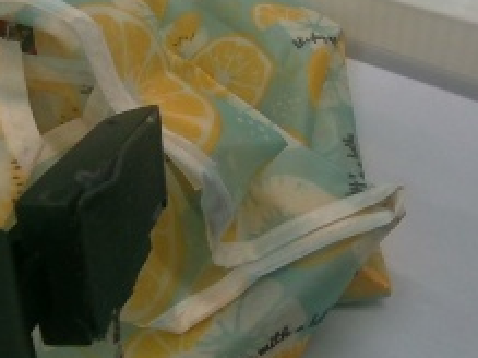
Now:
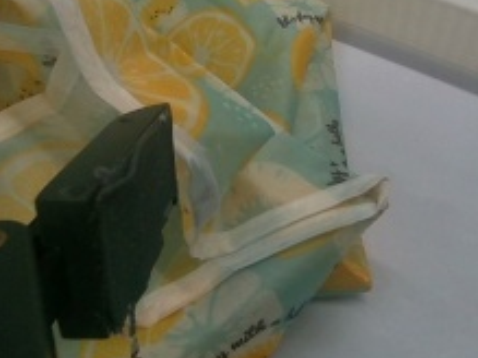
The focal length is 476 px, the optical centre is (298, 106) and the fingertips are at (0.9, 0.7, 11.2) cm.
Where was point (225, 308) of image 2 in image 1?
[251, 316]
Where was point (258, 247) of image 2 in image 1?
[280, 255]
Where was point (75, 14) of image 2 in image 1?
[99, 40]
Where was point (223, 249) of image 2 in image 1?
[247, 258]
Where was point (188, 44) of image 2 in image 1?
[210, 68]
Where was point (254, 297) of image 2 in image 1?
[278, 305]
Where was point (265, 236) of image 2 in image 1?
[286, 245]
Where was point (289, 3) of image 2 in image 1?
[303, 25]
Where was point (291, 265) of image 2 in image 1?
[313, 273]
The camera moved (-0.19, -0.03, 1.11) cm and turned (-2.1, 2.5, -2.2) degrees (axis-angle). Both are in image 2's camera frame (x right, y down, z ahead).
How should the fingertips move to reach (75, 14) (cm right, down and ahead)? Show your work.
In image 1: (99, 40)
Lens distortion: small
With the camera's turn undone = (99, 40) rotated by (2.1, -2.5, 2.2) degrees = (76, 12)
Disparity in y = 12 - 14 = -2 px, too small to triangulate
Depth ≈ 13.6 cm
Right of the camera = (x - centre x) × depth / focal length = (75 - 298) × 13.6 / 476 = -6.4 cm
Down from the camera = (y - centre y) × depth / focal length = (14 - 106) × 13.6 / 476 = -2.6 cm
Offset = (right, down, depth) - fingertips = (-6.4, -2.6, 13.6) - (0.9, 0.7, 11.2) = (-7.3, -3.3, 2.4) cm
Between the fingers? no
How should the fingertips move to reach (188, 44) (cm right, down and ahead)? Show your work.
In image 1: (210, 68)
Lens distortion: small
With the camera's turn undone = (210, 68) rotated by (2.1, -2.5, 2.2) degrees = (190, 46)
Disparity in x = 190 - 188 = 2 px, too small to triangulate
Depth ≈ 21.9 cm
Right of the camera = (x - centre x) × depth / focal length = (188 - 298) × 21.9 / 476 = -5.1 cm
Down from the camera = (y - centre y) × depth / focal length = (44 - 106) × 21.9 / 476 = -2.9 cm
Offset = (right, down, depth) - fingertips = (-5.1, -2.9, 21.9) - (0.9, 0.7, 11.2) = (-6.0, -3.6, 10.7) cm
Between the fingers? no
